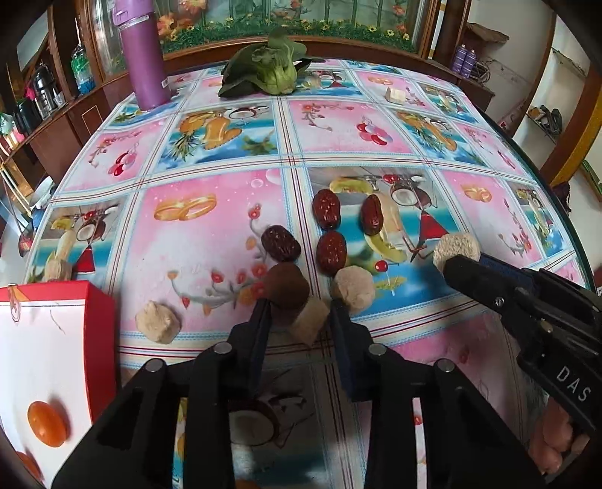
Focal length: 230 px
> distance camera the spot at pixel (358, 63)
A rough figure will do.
365 millimetres.
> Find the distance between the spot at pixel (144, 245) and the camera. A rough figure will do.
145 millimetres.
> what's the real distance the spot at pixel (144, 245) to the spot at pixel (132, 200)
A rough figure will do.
58 millimetres.
